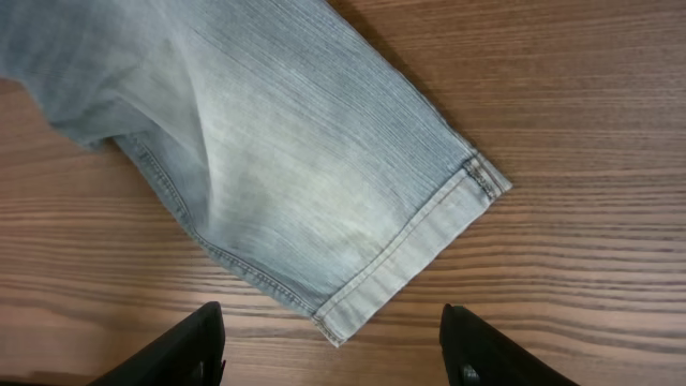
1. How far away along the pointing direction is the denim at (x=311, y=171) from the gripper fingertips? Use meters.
0.174 meters.
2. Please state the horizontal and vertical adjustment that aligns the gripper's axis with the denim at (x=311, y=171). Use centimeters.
2.3 centimeters left and 2.4 centimeters down.
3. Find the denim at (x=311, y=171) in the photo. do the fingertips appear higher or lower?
Lower.
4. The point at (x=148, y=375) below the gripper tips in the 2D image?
Yes.
